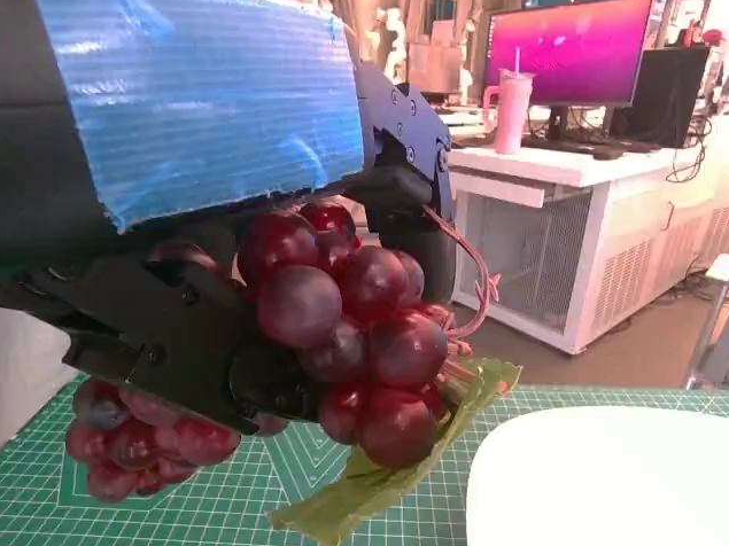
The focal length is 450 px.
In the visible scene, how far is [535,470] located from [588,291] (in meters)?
1.668

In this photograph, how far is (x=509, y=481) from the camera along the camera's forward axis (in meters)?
0.256

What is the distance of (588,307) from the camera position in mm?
1801

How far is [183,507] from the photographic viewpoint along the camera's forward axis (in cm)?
27.6

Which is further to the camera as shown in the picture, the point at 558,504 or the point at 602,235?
the point at 602,235

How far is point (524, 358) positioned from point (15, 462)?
1.770 m

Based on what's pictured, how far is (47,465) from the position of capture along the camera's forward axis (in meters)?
0.305

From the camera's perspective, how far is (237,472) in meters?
0.304

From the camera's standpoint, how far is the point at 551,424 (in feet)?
0.913

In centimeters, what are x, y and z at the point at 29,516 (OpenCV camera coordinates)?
(-20.1, 14.6, 26.7)

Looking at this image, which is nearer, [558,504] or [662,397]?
[558,504]

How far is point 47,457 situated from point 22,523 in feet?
0.184

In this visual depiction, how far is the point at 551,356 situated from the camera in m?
1.843

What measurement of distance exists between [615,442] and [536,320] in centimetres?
177.8

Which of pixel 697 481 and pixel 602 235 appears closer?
pixel 697 481

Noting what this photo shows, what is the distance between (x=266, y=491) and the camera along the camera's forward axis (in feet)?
0.947

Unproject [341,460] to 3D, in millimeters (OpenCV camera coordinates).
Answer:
(-16, 133, 317)
